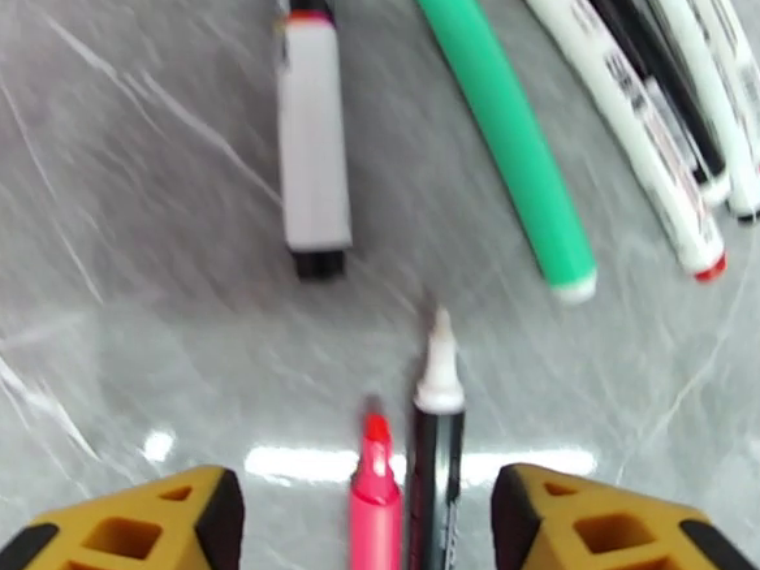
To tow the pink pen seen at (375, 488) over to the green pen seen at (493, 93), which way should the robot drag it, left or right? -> right
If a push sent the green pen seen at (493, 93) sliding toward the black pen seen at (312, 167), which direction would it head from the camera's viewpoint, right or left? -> left
